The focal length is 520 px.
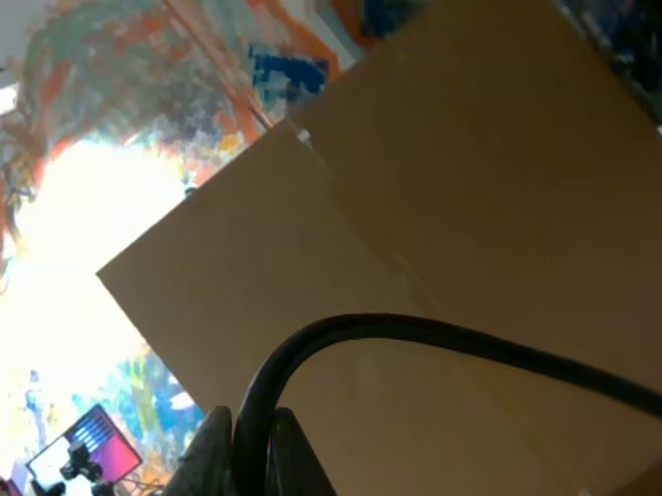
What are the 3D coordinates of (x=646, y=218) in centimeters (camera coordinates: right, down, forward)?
(46.4, -4.5, 84.5)

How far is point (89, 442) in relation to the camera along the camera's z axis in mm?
2208

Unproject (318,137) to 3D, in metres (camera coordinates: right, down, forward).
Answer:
(-0.022, -0.171, 0.813)

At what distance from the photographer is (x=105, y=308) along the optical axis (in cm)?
225.4

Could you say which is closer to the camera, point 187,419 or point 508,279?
point 508,279

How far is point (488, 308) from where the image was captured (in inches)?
33.15

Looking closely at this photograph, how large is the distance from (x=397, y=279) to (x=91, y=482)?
1.889 m

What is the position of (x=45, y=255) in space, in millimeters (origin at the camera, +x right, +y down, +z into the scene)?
(-1278, 33, 2195)

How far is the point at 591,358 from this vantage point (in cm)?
85.4

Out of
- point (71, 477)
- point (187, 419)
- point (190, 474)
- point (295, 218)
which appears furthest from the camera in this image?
point (187, 419)

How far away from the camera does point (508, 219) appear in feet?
2.736

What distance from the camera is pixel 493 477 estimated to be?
2.830 ft

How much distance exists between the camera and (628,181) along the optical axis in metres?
0.840

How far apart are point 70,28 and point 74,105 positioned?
1.068ft

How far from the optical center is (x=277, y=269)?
82.7 centimetres

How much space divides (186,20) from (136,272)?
1.643m

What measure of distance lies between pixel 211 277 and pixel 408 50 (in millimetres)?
461

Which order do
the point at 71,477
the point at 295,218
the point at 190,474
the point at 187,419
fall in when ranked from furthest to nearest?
1. the point at 187,419
2. the point at 71,477
3. the point at 295,218
4. the point at 190,474

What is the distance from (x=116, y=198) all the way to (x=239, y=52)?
2.659 feet

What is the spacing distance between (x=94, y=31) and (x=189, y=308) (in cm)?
179.4

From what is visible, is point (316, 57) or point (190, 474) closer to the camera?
point (190, 474)

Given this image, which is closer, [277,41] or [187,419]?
[277,41]

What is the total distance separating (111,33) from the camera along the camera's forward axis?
2090 mm
